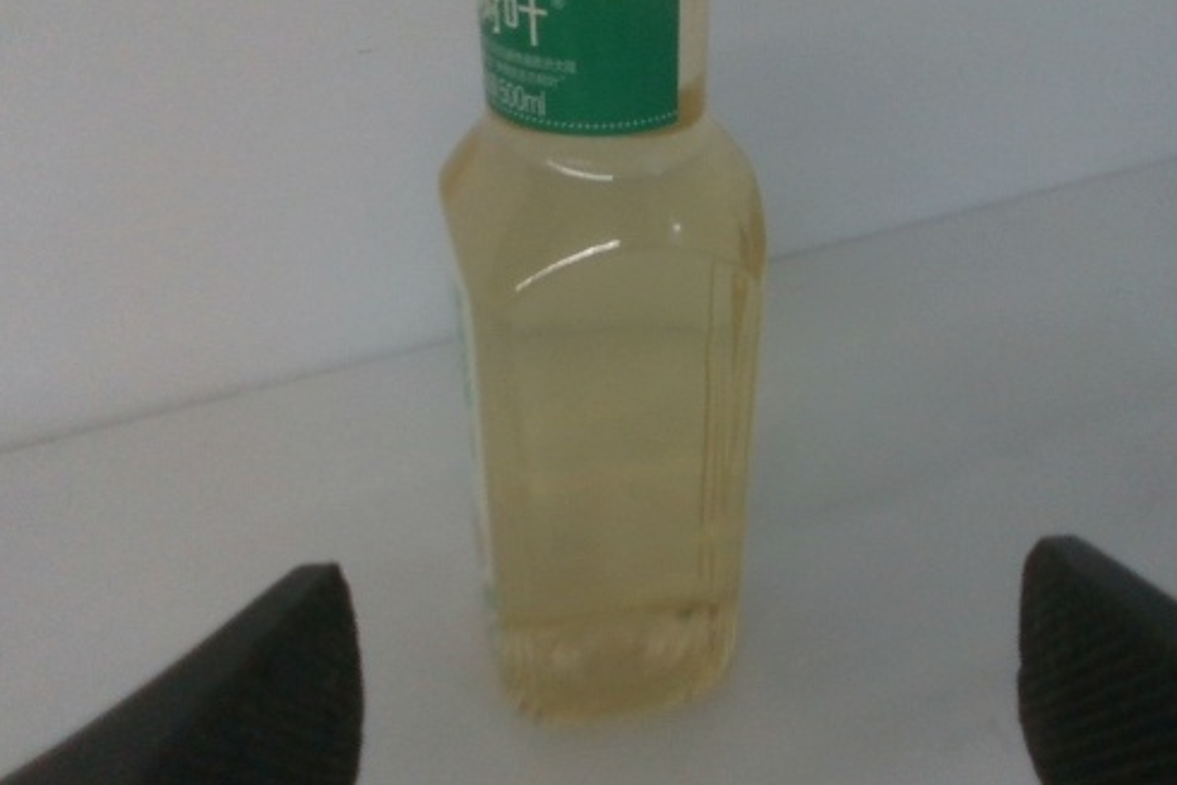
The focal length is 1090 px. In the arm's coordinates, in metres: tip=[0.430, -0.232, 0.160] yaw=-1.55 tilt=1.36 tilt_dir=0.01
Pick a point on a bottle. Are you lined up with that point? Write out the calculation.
Bottle: pixel (599, 183)
Where the gripper would land if lowered vertically: below the picture
Offset right in the picture ≈ -0.015 m
Offset up in the picture ≈ 0.109 m
Picture right, in the arm's axes = (cos(yaw), sin(yaw)) = (cos(-1.55), sin(-1.55)) = (0.021, -1.000)
Picture up, in the arm's axes = (-sin(yaw), cos(yaw)) = (1.000, 0.021)
Move = offset right × picture right + offset up × picture up = -0.015 × (0.021, -1.000) + 0.109 × (1.000, 0.021) = (0.109, 0.017) m
Goal = tip + move = (0.430, -0.232) + (0.109, 0.017) = (0.539, -0.215) m
Length of the move = √(0.109² + 0.017²) = 0.110 m
Lined up (within 0.02 m)? 0.110 ≥ 0.02, so no
